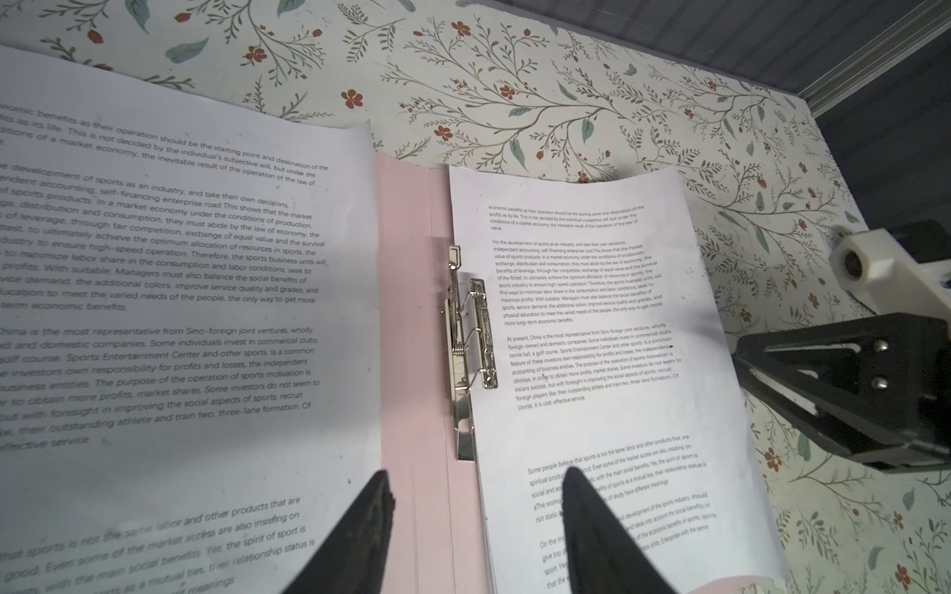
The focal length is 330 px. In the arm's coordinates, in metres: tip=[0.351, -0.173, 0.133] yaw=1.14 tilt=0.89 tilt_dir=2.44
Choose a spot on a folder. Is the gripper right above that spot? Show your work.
Folder: at (411, 308)
Going straight down, the gripper lands at: (410, 465)
Offset right in the image ≈ -0.006 m
Offset up in the image ≈ 0.089 m
Image right, in the arm's axes = (cos(yaw), sin(yaw)) = (cos(1.14), sin(1.14)) = (0.418, 0.909)
Image up, in the arm's axes = (-sin(yaw), cos(yaw)) = (-0.909, 0.418)
Move = offset right × image right + offset up × image up = -0.006 × (0.418, 0.909) + 0.089 × (-0.909, 0.418) = (-0.083, 0.032) m
Goal = tip + move = (0.351, -0.173) + (-0.083, 0.032) = (0.268, -0.141) m
Length of the move = √((-0.083)² + 0.032²) = 0.089 m
Lined up (within 0.02 m)? 0.089 ≥ 0.02, so no
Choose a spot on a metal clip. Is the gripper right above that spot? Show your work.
Metal clip: at (466, 339)
Going straight down, the gripper lands at: (410, 465)
Offset right in the image ≈ 0.032 m
Offset up in the image ≈ 0.071 m
Image right, in the arm's axes = (cos(yaw), sin(yaw)) = (cos(1.14), sin(1.14)) = (0.418, 0.909)
Image up, in the arm's axes = (-sin(yaw), cos(yaw)) = (-0.909, 0.418)
Move = offset right × image right + offset up × image up = 0.032 × (0.418, 0.909) + 0.071 × (-0.909, 0.418) = (-0.051, 0.059) m
Goal = tip + move = (0.351, -0.173) + (-0.051, 0.059) = (0.300, -0.114) m
Length of the move = √((-0.051)² + 0.059²) = 0.078 m
Lined up (within 0.02 m)? 0.078 ≥ 0.02, so no
